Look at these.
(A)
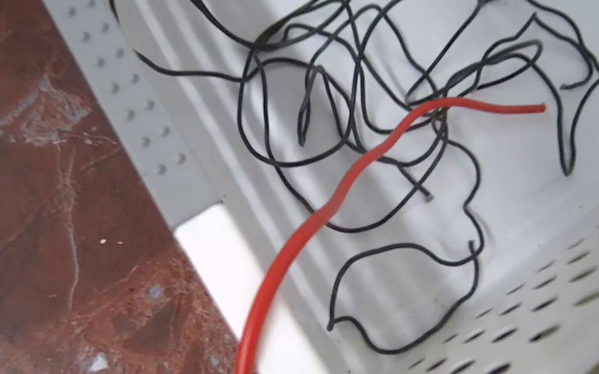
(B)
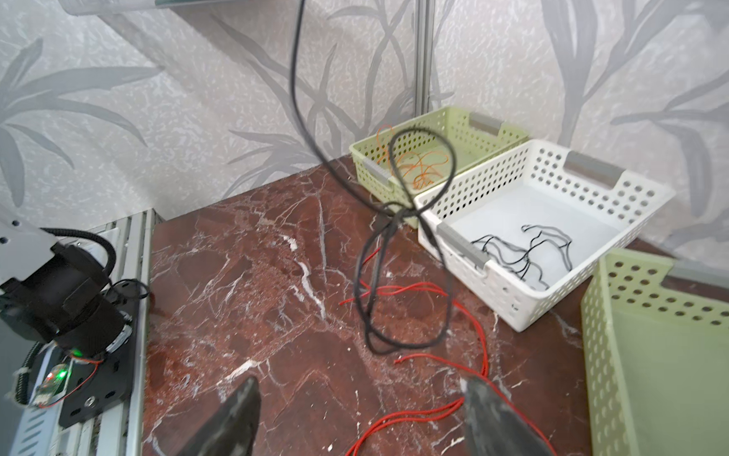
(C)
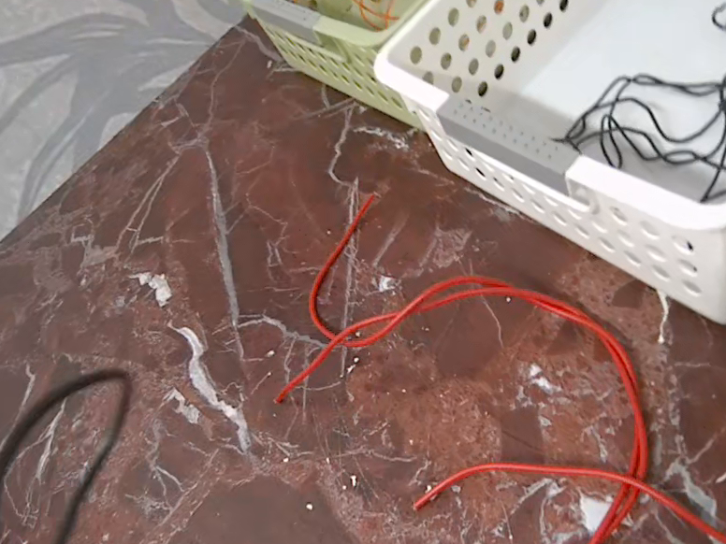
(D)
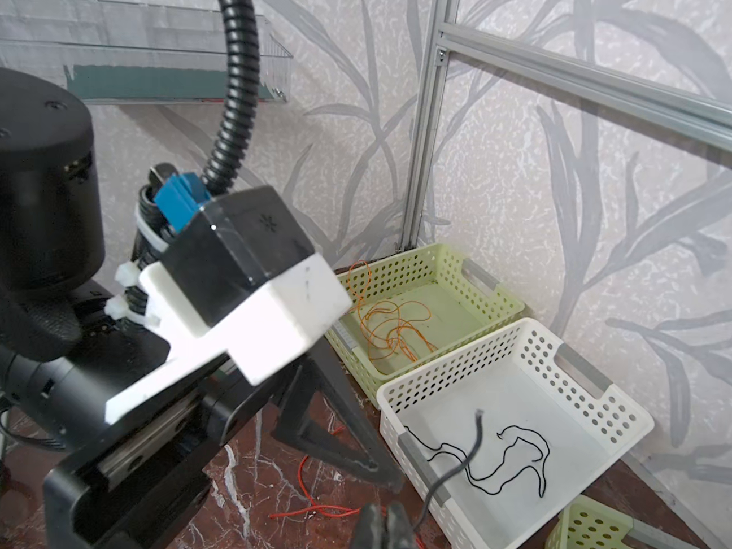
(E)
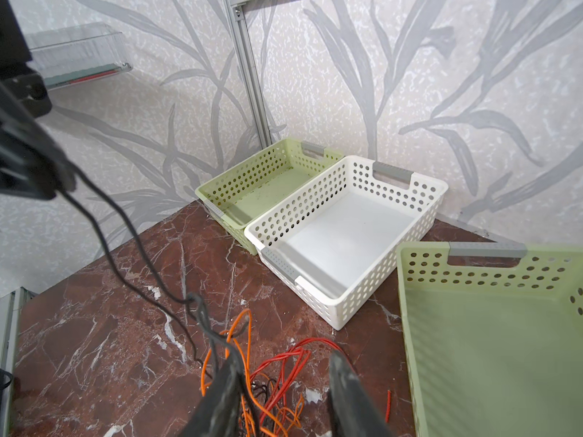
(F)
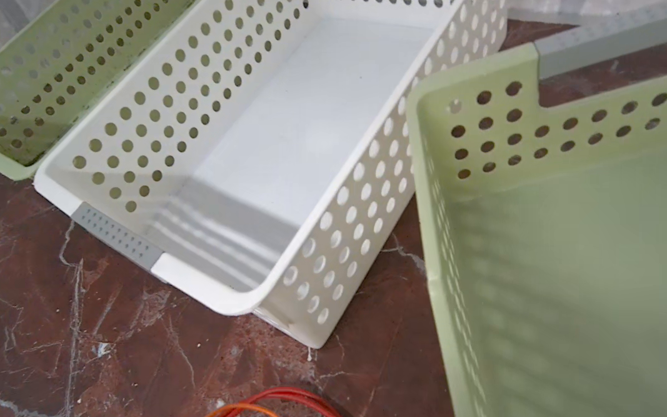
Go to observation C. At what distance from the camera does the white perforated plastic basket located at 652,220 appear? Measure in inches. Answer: 8.5 inches
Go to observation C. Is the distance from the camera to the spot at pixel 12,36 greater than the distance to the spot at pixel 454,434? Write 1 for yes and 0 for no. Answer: 1
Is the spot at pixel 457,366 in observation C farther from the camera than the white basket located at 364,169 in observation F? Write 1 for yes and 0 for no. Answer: 1
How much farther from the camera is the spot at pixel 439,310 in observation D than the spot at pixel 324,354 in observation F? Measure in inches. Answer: 18.5 inches
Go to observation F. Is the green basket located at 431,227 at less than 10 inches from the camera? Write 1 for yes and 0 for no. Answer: 1
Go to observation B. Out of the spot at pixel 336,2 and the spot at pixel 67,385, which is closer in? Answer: the spot at pixel 67,385
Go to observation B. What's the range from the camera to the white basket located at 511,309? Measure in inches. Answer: 13.5 inches
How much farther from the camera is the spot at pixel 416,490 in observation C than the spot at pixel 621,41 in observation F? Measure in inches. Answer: 3.9 inches
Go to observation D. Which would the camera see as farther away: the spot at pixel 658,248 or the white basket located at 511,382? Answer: the white basket located at 511,382
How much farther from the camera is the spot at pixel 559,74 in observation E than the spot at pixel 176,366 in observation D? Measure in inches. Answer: 7.7 inches
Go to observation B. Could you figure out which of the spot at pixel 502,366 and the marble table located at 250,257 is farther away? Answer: the marble table located at 250,257
